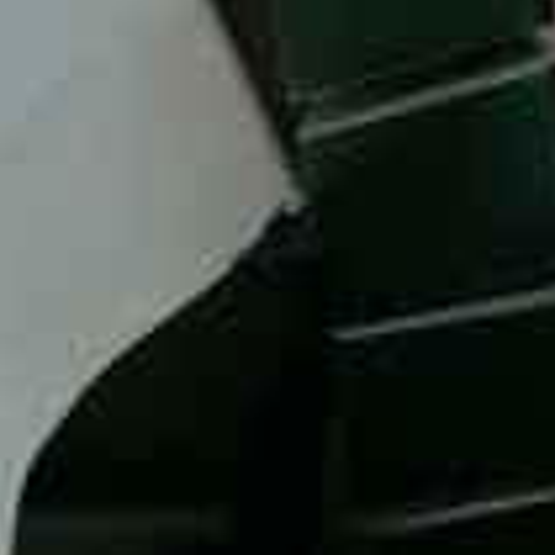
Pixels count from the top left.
The estimated distance from the surface at [425, 261] to the dark green sushi roll seen at [446, 245] is 0.3 cm.
The estimated distance from the surface at [145, 356] to the surface at [441, 129] is 4.0 cm.
The estimated distance from the surface at [525, 536] to the surface at [346, 113] is 4.9 cm.
